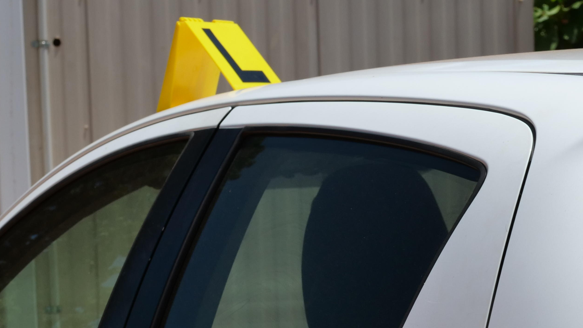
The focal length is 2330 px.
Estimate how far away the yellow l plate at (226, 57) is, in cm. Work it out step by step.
Endpoints: (163, 80), (280, 79)
Real size ≈ 17.6 cm
Size in the image = √((280 − 163)² + (80 − 79)²) = 117 px
Depth = focal length × real size / size in the image = 2330 × 17.6 / 117 = 350.5 cm
